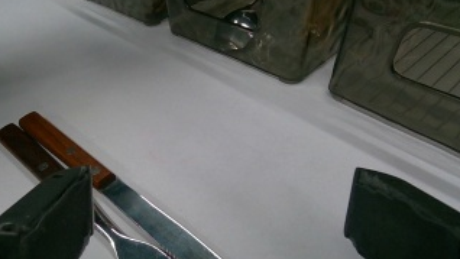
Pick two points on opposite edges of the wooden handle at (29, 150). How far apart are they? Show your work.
Real span ≈ 1.6 cm
Endpoints: (20, 160), (37, 142)
Span in pixels = √((37 - 20)² + (160 - 142)²) = 25 px
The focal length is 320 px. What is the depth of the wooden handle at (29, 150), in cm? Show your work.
Depth = focal length · real span / span in pixels = 320 · 1.6 / 25 = 20.5 cm
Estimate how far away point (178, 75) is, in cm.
26.1
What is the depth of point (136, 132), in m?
0.219
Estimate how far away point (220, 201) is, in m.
0.172
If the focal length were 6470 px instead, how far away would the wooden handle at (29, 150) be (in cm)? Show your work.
Depth = focal length · real span / span in pixels = 6470 · 1.6 / 25 = 414.1 cm
